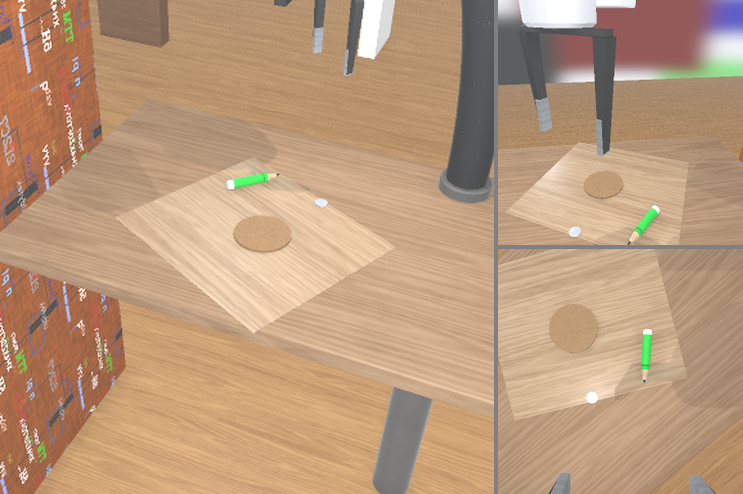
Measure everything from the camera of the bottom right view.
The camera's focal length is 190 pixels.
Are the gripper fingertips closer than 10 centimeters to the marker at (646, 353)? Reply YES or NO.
NO
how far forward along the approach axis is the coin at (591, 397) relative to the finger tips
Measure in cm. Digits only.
22.5
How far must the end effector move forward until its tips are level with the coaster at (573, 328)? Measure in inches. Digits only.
8.8
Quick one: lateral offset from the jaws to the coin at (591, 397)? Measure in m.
left by 0.050
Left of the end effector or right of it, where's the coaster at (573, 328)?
left
